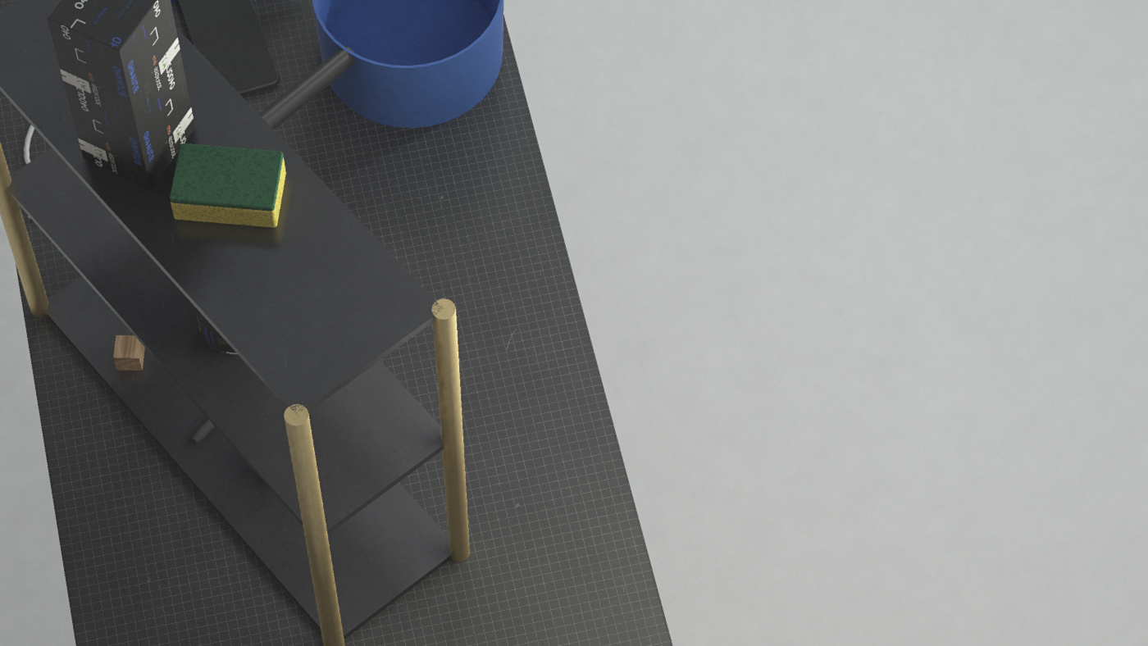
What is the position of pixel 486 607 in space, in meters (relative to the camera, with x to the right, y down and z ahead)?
(-0.084, 0.274, 2.787)

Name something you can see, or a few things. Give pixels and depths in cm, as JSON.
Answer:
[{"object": "cube", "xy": [129, 353], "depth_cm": 288.3}]

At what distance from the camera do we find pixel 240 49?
3.097 metres

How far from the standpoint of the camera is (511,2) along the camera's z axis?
13.621ft

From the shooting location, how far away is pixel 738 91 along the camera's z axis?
13.380ft

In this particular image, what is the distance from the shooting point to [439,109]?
3037mm

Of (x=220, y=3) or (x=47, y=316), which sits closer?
(x=47, y=316)

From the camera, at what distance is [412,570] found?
9.174ft

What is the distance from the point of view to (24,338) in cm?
387.4

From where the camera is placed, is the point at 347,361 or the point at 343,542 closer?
the point at 347,361

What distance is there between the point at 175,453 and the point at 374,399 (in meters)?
0.321

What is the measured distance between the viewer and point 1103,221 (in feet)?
13.043

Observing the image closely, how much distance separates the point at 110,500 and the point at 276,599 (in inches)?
7.84

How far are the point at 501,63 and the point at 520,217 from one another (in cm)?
19.3

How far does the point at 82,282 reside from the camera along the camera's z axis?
2.953m

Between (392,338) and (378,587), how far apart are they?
0.468 m

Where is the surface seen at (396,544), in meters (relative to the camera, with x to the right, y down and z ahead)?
(-0.172, 0.215, 2.809)

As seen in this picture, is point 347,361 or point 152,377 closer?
point 347,361
